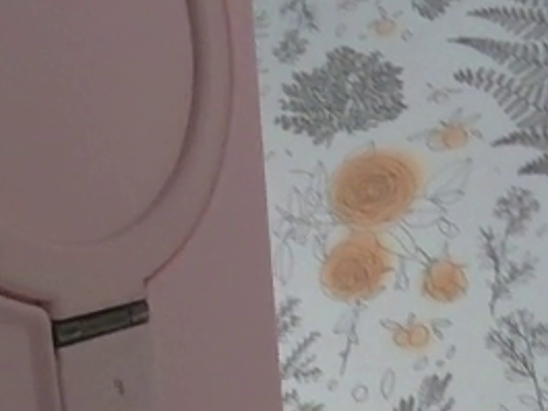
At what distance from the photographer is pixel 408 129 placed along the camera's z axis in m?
0.403

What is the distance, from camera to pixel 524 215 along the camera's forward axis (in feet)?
1.180

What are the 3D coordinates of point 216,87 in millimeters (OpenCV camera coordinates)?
(-7, -15, 113)

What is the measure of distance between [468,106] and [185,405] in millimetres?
313

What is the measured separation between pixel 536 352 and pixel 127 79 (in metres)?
0.263

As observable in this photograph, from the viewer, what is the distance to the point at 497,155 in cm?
38.1

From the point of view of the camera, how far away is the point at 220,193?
0.117 meters

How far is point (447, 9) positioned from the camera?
1.433ft

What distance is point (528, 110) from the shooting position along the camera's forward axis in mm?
389

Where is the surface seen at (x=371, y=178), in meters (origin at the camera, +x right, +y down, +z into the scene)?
(0.043, -0.011, 0.394)

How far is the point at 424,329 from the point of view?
1.130 ft

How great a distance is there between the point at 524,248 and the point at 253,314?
24.8cm

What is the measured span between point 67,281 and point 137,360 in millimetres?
16

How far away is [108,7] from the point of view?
0.095 metres

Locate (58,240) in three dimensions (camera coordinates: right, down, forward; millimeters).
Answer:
(-22, 4, 91)

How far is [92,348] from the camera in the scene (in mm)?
96
